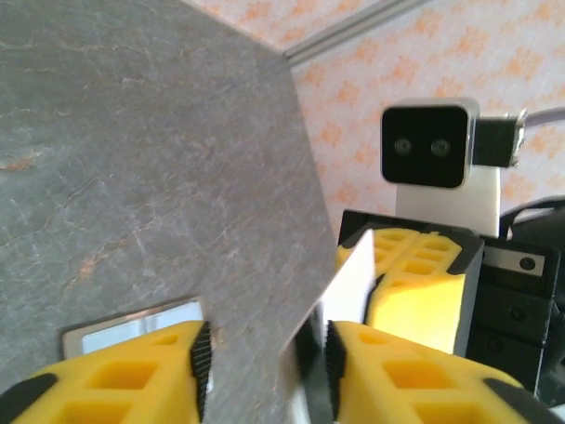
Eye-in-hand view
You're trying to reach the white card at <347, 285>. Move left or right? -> With respect to the fingers, the white card at <347, 285> is located on the right.
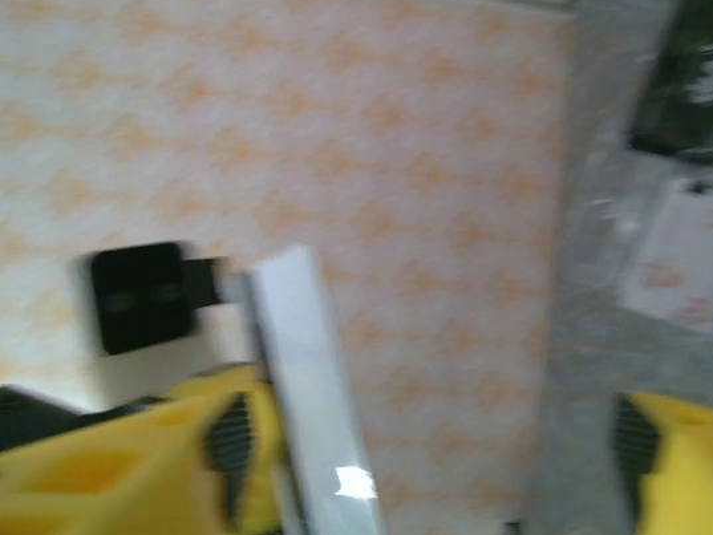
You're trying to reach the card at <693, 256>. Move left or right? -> With respect to the fingers, the card at <693, 256> is located on the right.
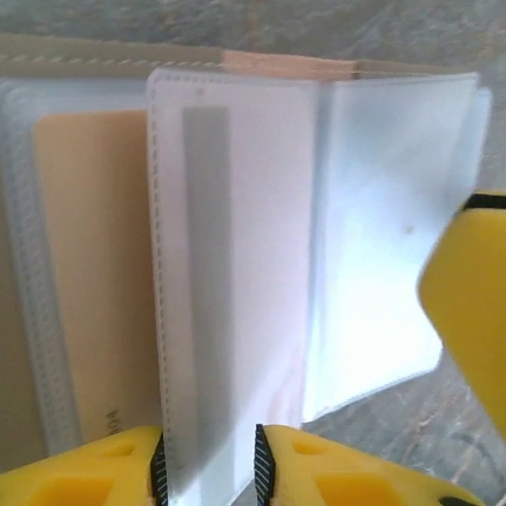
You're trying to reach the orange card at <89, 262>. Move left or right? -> With respect to the fingers, the orange card at <89, 262> is located on the left.
